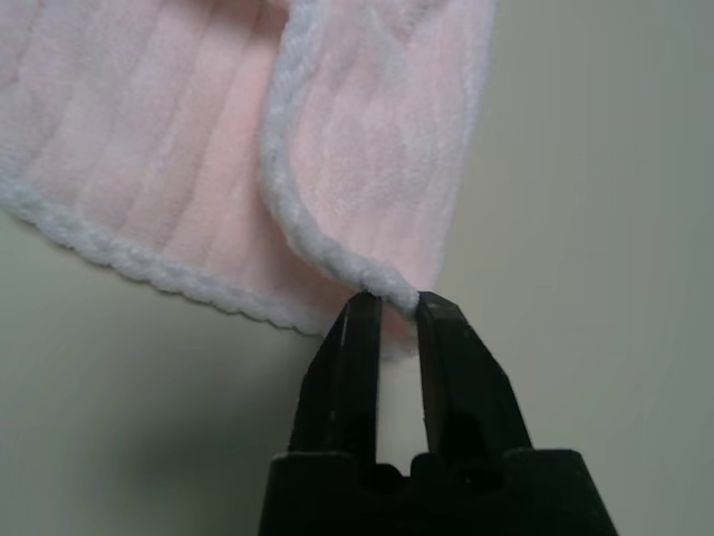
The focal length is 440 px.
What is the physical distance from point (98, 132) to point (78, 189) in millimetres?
17

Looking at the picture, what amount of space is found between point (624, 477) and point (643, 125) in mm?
208

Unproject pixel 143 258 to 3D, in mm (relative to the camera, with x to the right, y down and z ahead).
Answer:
(-60, -4, 126)

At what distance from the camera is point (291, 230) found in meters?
0.125

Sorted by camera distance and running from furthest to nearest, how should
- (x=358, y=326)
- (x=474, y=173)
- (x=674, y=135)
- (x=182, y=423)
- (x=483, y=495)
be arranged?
1. (x=674, y=135)
2. (x=474, y=173)
3. (x=182, y=423)
4. (x=358, y=326)
5. (x=483, y=495)

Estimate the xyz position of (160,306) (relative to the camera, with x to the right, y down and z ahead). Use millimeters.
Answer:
(-57, 11, 131)

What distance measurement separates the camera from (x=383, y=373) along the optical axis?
0.565ft

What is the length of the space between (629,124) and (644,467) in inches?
8.17

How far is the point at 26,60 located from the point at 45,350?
77 mm

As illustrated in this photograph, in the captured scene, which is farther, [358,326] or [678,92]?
[678,92]

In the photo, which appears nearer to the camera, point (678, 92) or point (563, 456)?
point (563, 456)

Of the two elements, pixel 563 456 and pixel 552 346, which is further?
pixel 552 346

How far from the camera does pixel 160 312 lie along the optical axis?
131 millimetres

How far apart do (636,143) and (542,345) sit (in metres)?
0.135

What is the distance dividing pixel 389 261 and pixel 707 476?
32.6 centimetres

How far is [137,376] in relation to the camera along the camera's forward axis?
0.423 ft

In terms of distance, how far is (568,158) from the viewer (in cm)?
22.0

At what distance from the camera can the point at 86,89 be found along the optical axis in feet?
0.399

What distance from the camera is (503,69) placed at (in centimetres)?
19.6

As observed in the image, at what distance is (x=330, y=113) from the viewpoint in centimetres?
14.1

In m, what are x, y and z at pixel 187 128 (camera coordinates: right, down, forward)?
(-0.049, -0.043, 0.132)

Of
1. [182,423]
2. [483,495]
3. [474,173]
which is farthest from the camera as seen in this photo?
[474,173]

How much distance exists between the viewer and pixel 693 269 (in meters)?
0.289
